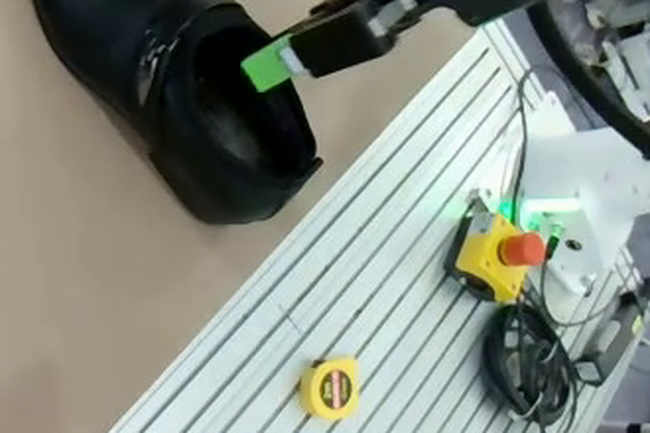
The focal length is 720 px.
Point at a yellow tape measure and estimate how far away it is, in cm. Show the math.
Location: (329, 384)
Endpoints: (328, 359), (328, 420)
Span in the image = 420 - 359 = 61 px
Actual span ≈ 6.0 cm
Depth = focal length · actual span / span in the image = 720 · 6.0 / 61 = 70.8 cm
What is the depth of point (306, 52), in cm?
37.3
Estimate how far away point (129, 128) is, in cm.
46.8
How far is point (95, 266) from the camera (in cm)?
45.1
